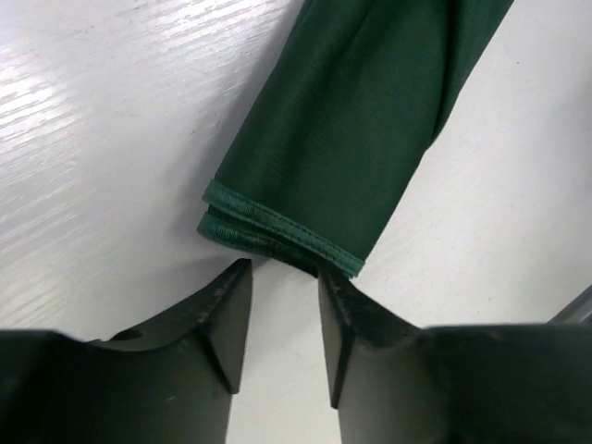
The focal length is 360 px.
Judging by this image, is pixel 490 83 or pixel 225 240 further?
pixel 490 83

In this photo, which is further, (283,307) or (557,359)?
(283,307)

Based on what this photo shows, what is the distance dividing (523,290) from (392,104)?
0.701 ft

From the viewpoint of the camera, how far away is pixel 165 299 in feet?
0.49

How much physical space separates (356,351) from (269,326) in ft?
0.39

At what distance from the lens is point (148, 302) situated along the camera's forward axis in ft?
0.48

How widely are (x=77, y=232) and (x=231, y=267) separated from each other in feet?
0.18

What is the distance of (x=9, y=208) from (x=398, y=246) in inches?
6.77

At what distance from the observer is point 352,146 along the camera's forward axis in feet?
0.46

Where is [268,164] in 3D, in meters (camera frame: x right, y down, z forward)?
(-0.010, -0.022, 0.126)

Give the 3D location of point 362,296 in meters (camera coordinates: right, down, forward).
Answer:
(0.018, 0.019, 0.101)

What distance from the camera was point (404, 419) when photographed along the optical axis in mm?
48

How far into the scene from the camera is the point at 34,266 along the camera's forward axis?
0.12 metres

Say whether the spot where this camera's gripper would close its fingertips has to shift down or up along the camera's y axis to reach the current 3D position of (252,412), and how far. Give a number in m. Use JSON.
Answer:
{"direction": "down", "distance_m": 0.083}

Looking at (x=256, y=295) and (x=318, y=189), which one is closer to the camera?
(x=318, y=189)

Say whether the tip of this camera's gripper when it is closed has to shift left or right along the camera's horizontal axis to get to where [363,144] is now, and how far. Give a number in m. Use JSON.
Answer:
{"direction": "right", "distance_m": 0.032}

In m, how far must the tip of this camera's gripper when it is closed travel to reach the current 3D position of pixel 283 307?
0.04

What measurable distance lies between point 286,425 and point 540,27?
0.26m

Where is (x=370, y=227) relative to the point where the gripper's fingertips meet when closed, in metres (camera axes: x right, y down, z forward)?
(0.037, -0.016, 0.007)

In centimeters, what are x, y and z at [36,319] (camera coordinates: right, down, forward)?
(-9.5, 3.4, 13.0)

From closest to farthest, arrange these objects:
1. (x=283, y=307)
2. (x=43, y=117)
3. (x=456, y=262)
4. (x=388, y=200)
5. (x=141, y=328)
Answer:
(x=141, y=328) < (x=43, y=117) < (x=388, y=200) < (x=283, y=307) < (x=456, y=262)

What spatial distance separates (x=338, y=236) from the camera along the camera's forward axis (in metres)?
0.15

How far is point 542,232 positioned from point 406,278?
0.13 m

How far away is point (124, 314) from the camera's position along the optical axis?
5.69 inches

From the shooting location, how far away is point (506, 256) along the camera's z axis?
0.25 metres

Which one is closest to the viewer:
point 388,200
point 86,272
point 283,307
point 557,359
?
point 557,359

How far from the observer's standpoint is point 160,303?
15.0 cm
